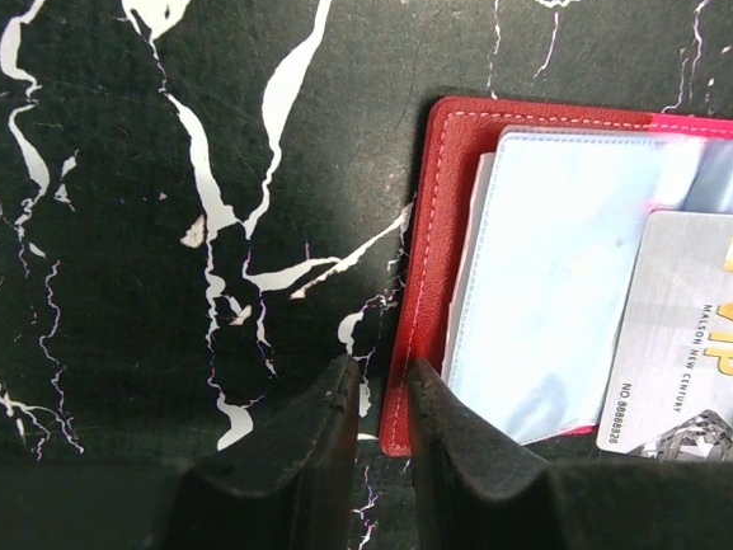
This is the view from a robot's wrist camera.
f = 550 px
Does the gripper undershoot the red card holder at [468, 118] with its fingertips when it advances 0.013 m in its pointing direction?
Yes
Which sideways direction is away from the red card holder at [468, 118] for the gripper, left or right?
left
